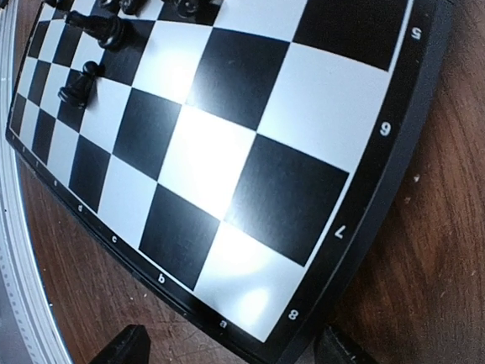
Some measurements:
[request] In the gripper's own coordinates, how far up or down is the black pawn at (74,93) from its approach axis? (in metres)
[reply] Move the gripper 0.081 metres up.
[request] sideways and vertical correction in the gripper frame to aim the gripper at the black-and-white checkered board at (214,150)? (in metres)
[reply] Go 0.006 metres left and 0.060 metres up.
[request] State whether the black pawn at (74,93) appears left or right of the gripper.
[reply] I'd say left.
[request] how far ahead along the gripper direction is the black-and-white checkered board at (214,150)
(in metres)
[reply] 0.034 metres ahead.
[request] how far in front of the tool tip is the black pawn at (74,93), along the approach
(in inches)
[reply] Still 3.0 inches.
